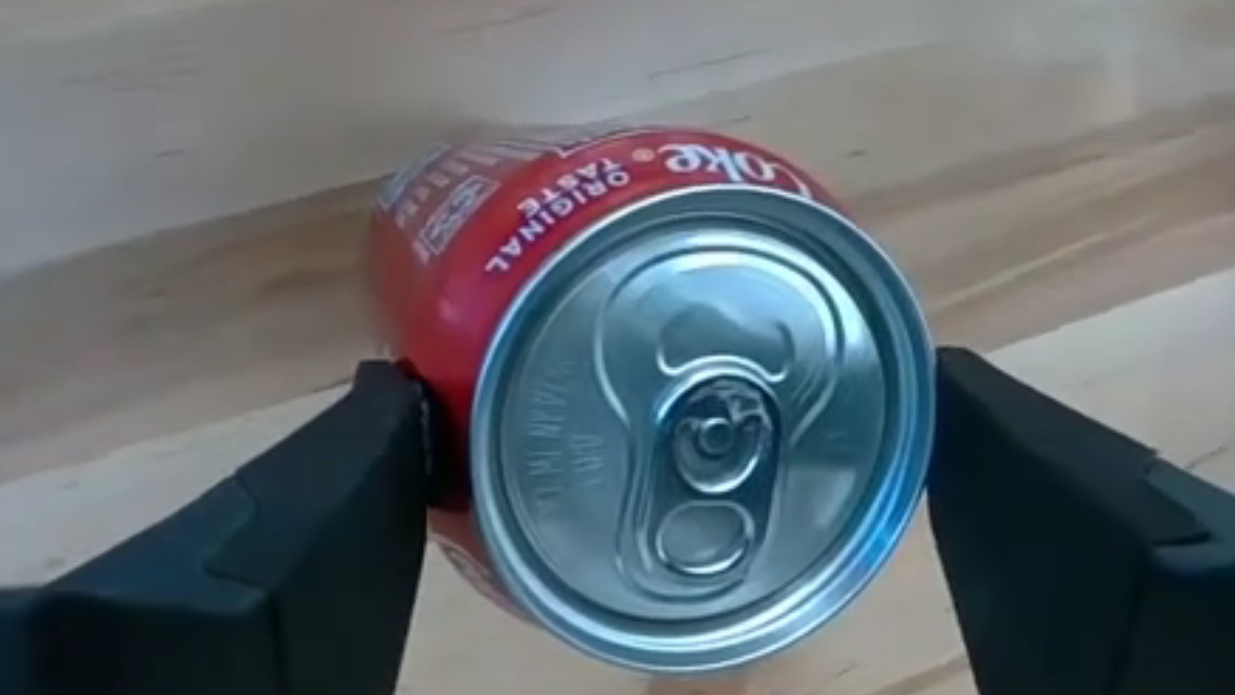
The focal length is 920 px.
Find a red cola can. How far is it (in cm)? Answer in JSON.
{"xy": [645, 411], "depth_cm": 9.8}
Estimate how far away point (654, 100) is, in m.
0.222
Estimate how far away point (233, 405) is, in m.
0.206
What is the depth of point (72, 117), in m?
0.190
